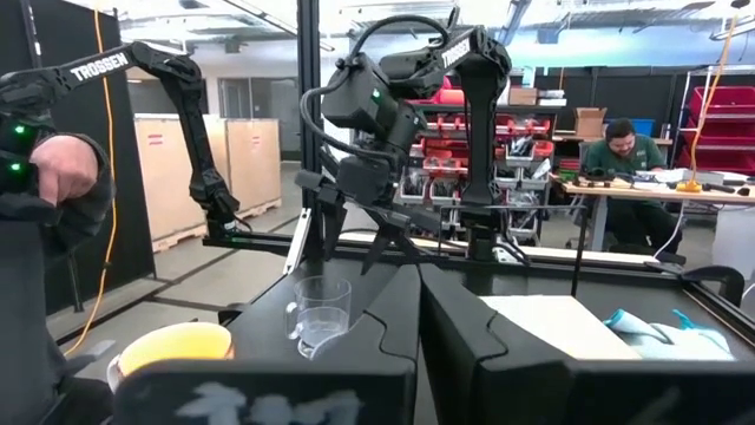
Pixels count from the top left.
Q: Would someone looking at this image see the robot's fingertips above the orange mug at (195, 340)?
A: Yes.
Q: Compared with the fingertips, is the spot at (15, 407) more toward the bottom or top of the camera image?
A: The spot at (15, 407) is closer to the bottom edge than the fingertips.
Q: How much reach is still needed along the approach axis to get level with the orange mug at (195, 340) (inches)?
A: Roughly 7.3 inches.
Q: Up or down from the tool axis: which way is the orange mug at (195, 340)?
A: Go down.
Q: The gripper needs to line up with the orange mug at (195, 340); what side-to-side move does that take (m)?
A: I'd say 0.176 meters to the left.
